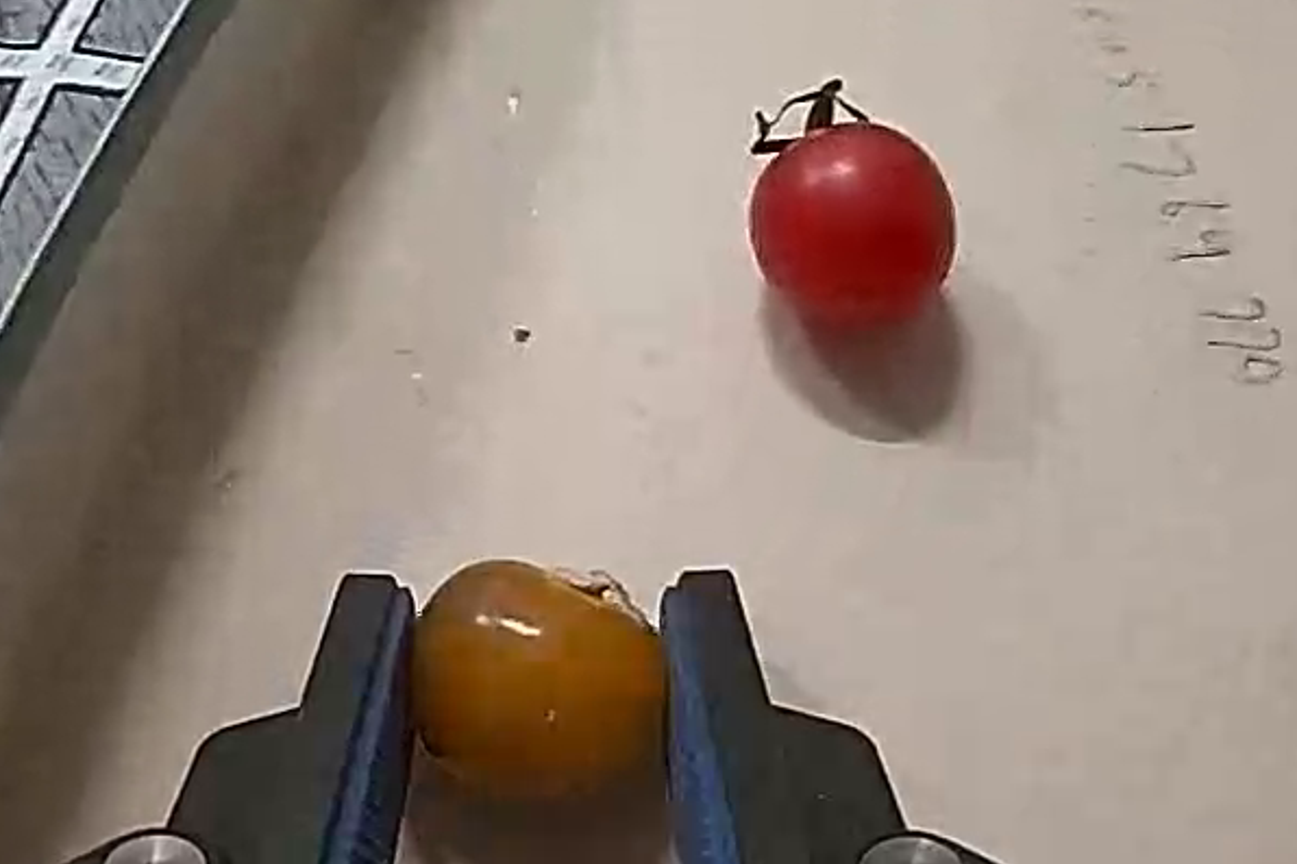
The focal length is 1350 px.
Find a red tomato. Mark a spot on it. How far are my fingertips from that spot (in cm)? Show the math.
Where the fingertips would meet: pixel (540, 620), depth ≈ 13.1 cm
Red tomato: pixel (847, 220), depth ≈ 13.5 cm
Forward = object depth - fingertip depth = 13.5 - 13.1 = 0.4 cm
Right of the fingertips ≈ 3.1 cm
Down from the fingertips ≈ -4.0 cm
Distance = √(forward² + right² + down²) = √(0.4² + 3.1² + (-4.0)²) = 5.1 cm
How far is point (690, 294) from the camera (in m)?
0.151
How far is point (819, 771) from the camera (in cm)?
9.1
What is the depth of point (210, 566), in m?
0.136
